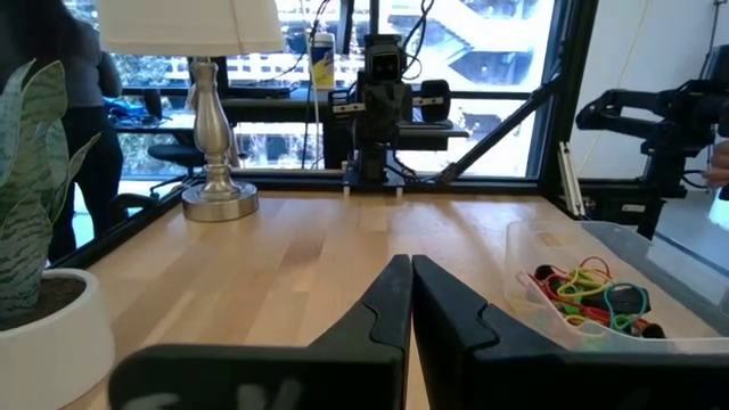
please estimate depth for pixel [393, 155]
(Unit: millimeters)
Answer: 807 mm
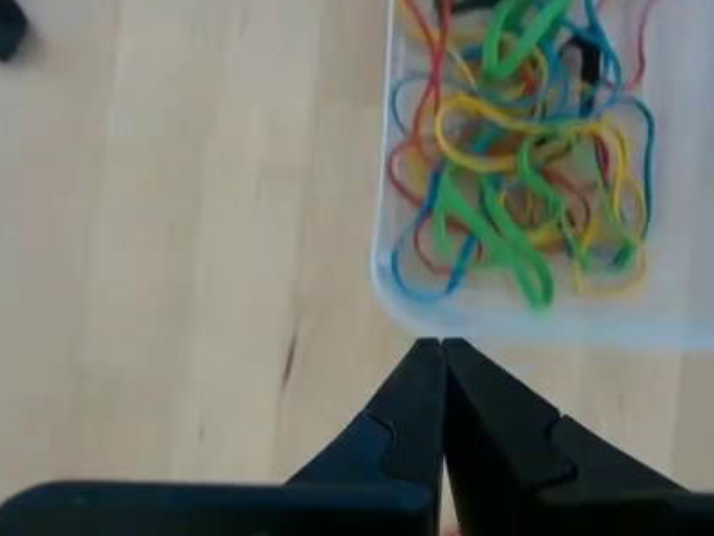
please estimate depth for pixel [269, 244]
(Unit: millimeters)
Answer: 269 mm
